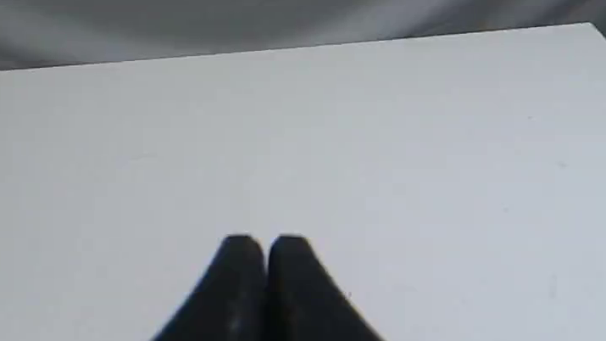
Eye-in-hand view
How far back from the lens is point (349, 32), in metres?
1.197
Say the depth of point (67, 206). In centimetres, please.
48.4
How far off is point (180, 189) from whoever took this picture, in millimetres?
490
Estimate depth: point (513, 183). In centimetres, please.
47.1
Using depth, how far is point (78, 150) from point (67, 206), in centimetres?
6.8
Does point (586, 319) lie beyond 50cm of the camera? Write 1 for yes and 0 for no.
0
